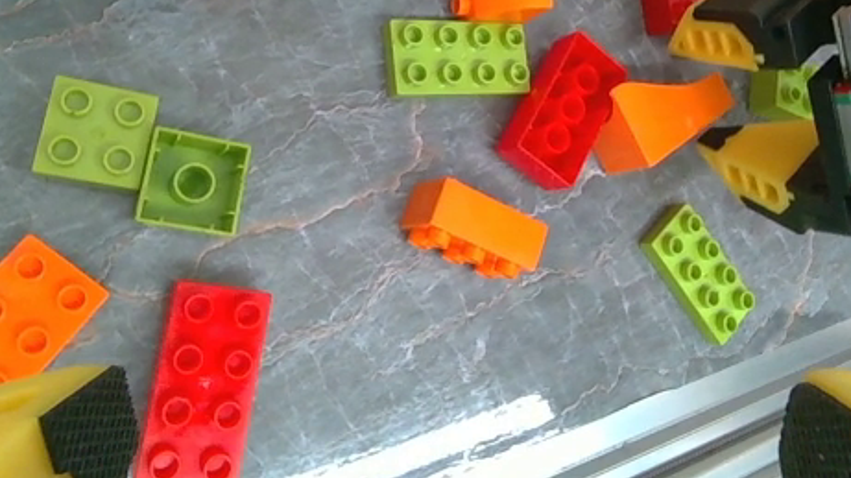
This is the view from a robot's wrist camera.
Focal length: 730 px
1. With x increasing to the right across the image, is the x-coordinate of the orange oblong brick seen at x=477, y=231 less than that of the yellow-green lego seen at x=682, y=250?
Yes.
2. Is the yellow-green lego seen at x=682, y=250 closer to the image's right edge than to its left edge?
Yes.
